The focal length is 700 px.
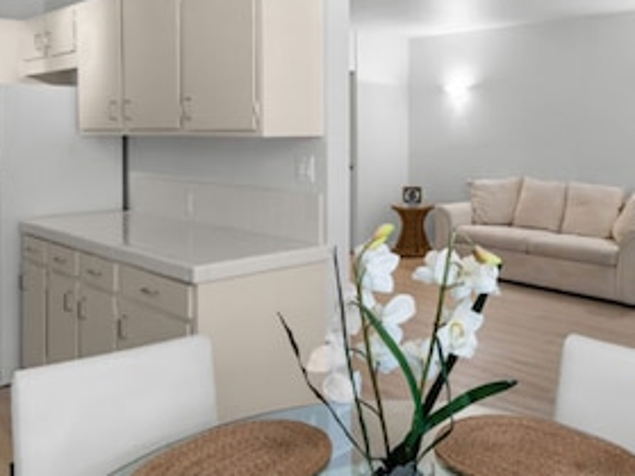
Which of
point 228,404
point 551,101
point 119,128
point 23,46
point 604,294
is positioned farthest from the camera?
point 551,101

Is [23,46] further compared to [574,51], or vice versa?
[574,51]

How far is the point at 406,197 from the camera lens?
7655 mm

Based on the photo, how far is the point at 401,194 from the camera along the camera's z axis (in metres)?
8.17

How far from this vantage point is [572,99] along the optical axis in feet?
21.1

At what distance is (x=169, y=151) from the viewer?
4009mm

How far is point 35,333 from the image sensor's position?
3.89 m

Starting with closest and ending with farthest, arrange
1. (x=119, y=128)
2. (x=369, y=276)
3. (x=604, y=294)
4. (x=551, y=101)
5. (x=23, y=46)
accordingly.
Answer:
(x=369, y=276)
(x=119, y=128)
(x=23, y=46)
(x=604, y=294)
(x=551, y=101)

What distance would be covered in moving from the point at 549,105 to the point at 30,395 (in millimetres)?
6060

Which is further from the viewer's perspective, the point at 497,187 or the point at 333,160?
the point at 497,187

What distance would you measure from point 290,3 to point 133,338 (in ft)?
5.03

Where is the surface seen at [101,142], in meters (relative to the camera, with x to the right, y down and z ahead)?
(-1.25, -0.57, 4.26)

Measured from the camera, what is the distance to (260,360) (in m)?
2.87

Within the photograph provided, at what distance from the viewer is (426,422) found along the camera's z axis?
1063mm

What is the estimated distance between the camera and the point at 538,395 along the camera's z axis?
3.65 metres

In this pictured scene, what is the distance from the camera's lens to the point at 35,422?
5.08 feet

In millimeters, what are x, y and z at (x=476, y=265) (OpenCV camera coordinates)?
(249, 41, 1071)

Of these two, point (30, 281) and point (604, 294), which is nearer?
point (30, 281)

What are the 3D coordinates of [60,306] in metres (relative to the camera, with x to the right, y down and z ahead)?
(-1.23, 0.32, 3.63)

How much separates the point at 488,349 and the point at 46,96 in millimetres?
3012

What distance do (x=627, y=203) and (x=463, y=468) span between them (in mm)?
4952

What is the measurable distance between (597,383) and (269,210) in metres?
1.91

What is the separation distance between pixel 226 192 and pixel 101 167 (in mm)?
1103
